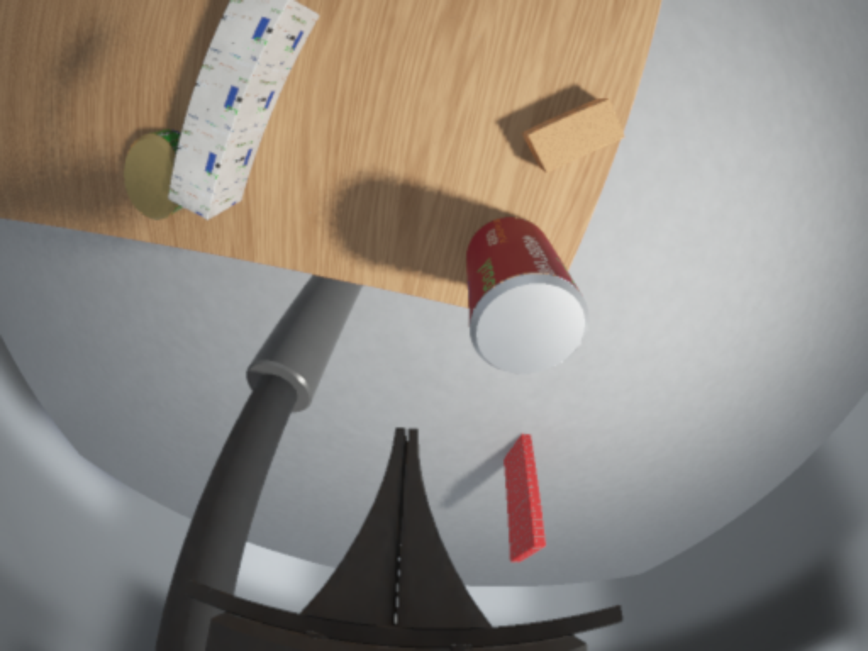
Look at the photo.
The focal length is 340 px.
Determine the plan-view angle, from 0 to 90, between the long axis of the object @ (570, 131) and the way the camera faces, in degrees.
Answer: 54
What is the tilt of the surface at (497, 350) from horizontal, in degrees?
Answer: 0
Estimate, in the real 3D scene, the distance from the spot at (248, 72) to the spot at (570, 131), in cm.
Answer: 22.3
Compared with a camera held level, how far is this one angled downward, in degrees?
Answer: 54
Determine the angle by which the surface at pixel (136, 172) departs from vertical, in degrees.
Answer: 90
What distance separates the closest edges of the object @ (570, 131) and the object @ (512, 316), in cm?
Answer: 4.4
